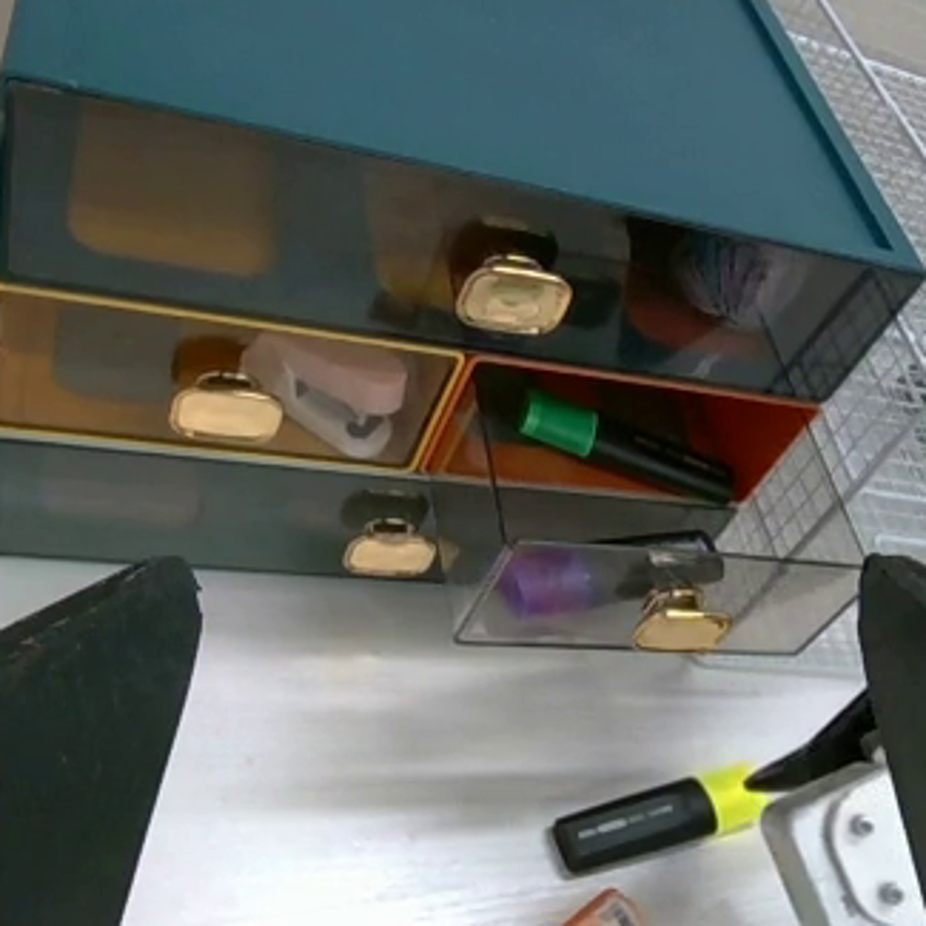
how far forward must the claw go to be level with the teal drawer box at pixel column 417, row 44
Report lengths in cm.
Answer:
28.4
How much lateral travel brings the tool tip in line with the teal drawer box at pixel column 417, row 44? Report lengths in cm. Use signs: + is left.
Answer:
4.6
